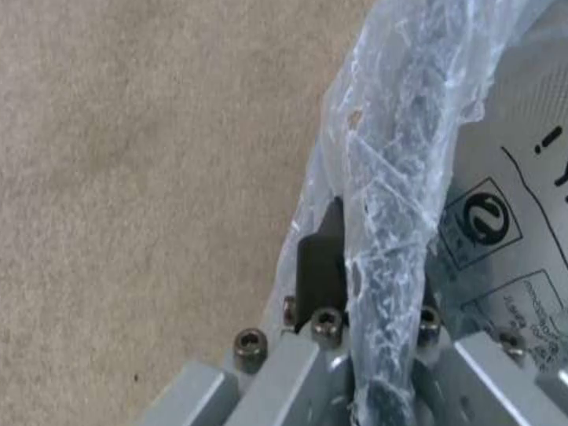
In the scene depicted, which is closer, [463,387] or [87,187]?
[463,387]

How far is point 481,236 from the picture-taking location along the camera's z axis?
0.232m

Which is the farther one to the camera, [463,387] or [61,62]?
[61,62]

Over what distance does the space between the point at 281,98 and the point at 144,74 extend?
0.485 feet

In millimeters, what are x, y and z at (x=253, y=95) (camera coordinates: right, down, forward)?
(-33, -97, 428)

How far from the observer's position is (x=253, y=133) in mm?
421

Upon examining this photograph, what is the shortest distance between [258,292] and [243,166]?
0.102 meters

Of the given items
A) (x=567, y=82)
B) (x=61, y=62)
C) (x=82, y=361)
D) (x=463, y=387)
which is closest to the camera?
(x=463, y=387)

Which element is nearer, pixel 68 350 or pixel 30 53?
pixel 68 350

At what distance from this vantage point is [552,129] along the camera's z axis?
0.640 ft

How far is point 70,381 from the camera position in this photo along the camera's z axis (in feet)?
1.233

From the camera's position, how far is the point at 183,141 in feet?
1.365

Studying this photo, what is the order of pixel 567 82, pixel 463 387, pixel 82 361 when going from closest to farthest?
pixel 463 387, pixel 567 82, pixel 82 361

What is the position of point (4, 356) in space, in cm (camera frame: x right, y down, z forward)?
(-26.4, 10.2, 37.7)

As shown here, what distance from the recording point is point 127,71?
425mm

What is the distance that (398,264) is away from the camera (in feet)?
0.333

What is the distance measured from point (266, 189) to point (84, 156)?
18.8 cm

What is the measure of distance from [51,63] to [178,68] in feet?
0.427

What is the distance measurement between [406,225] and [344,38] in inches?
15.17

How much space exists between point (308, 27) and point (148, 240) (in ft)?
0.827

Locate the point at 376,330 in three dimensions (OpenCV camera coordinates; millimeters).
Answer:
(25, 24, 100)

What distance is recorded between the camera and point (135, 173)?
40.9cm

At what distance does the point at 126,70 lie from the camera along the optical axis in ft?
1.396
